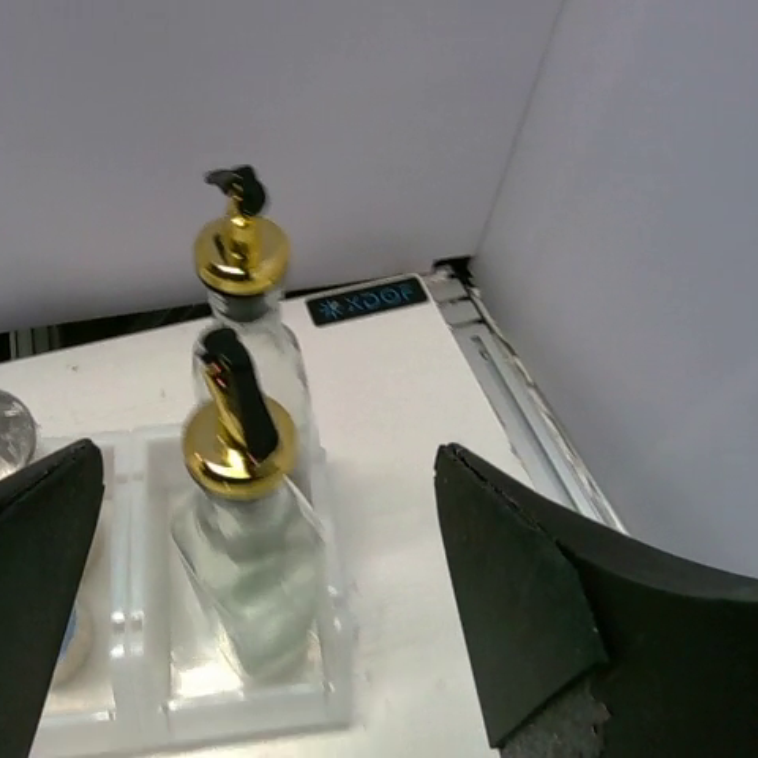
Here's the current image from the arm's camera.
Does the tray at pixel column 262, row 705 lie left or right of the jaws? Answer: left
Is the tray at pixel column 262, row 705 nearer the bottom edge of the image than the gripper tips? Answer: yes
